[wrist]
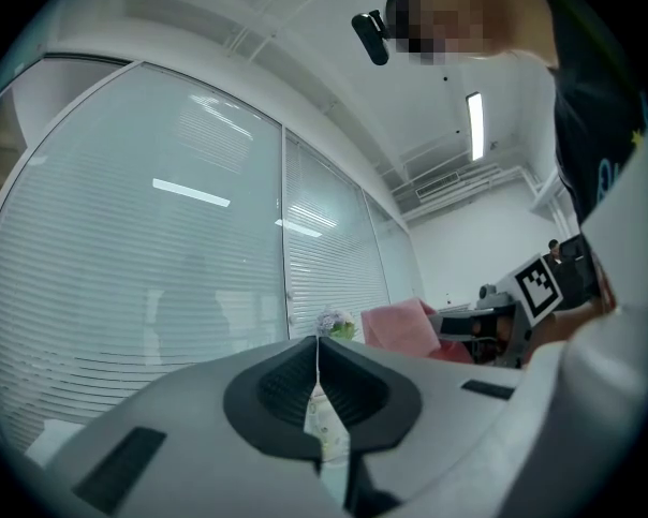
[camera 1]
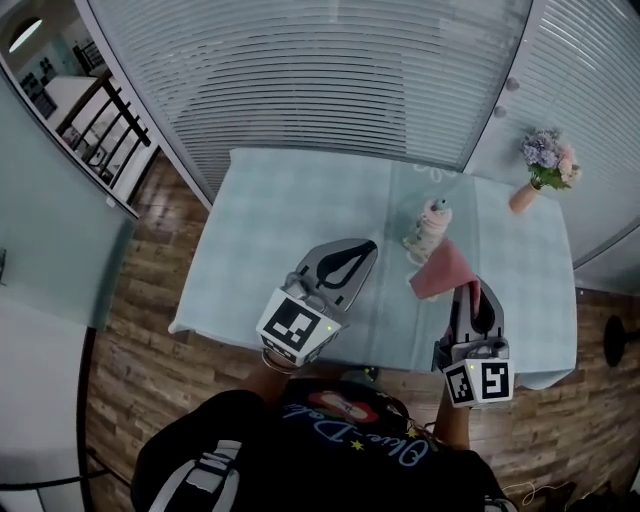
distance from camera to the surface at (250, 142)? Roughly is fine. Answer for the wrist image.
The picture puts the surface at (250, 142) at a depth of 0.7 meters.
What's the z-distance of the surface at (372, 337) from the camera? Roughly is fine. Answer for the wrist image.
The surface at (372, 337) is at a depth of 0.2 meters.
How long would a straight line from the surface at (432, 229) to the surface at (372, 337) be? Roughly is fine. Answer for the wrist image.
distance from the surface at (432, 229) to the surface at (372, 337) is roughly 3.9 meters
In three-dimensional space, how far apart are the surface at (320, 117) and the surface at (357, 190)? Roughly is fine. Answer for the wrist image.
Measured point to point, the surface at (320, 117) and the surface at (357, 190) are 1.2 meters apart.
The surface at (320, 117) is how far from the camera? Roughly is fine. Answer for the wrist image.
The distance from the camera to the surface at (320, 117) comes out to 1.7 meters.
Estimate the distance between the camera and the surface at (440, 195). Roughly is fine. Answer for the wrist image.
Seen from the camera, the surface at (440, 195) lies at a depth of 2.8 meters.
